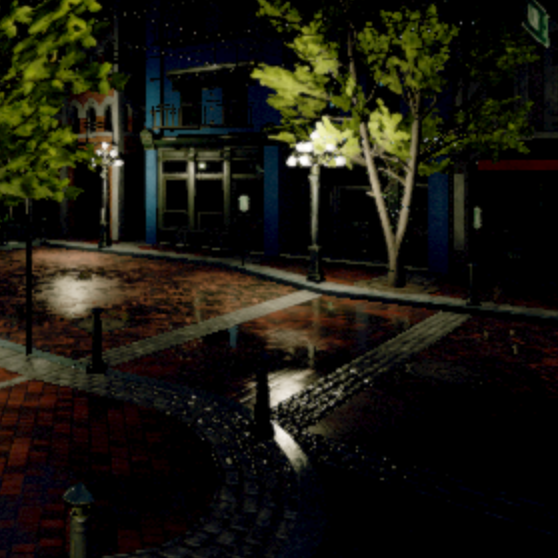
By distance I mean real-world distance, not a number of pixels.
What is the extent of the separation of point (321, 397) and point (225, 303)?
5.78m

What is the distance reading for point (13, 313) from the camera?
40.1ft

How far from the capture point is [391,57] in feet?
47.9

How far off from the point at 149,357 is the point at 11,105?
654 cm

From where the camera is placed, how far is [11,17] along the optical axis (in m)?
2.85

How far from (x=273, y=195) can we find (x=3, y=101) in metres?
17.0

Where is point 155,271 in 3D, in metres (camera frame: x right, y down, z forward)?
(-3.57, -0.24, 18.12)

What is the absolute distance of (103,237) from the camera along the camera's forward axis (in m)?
21.7

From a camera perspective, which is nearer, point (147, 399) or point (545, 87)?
point (147, 399)

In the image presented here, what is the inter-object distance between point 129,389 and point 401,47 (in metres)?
10.1

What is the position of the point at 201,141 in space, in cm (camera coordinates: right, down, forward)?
(-271, -477, 2169)

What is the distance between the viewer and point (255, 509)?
5.85 metres

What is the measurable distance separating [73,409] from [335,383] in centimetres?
363

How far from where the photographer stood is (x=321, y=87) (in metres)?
15.3

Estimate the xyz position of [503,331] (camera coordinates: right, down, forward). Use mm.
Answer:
(3826, 786, 13067)

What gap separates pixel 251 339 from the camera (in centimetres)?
1138

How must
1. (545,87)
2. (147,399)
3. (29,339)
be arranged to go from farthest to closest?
1. (545,87)
2. (29,339)
3. (147,399)

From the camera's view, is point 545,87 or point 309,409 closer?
point 309,409

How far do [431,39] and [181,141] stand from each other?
33.9ft

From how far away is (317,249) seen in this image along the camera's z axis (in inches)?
641

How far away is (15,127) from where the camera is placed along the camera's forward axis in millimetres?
3951

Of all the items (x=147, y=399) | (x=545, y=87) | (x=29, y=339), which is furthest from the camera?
(x=545, y=87)
